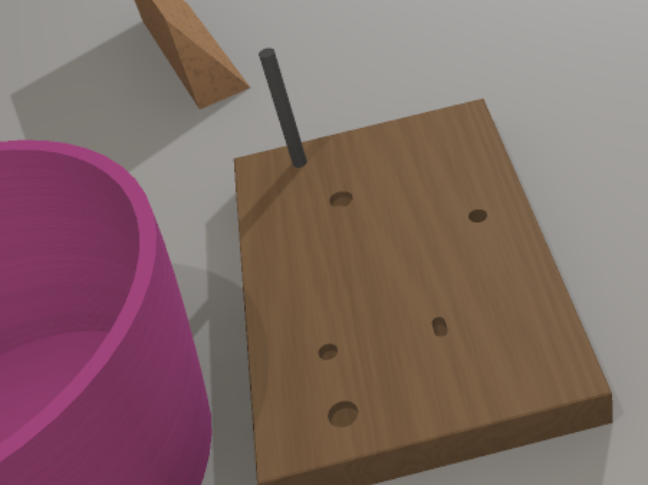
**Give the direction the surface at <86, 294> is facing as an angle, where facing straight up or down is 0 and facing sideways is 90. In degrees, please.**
82

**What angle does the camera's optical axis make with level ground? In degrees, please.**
44

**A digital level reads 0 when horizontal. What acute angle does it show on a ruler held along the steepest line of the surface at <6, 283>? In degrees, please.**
83

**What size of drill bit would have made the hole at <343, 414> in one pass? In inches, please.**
0.4

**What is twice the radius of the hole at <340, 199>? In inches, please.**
0.4

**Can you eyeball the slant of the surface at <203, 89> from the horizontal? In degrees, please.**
90

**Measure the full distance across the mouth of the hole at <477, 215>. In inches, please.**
0.3

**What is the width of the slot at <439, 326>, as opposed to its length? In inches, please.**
0.2

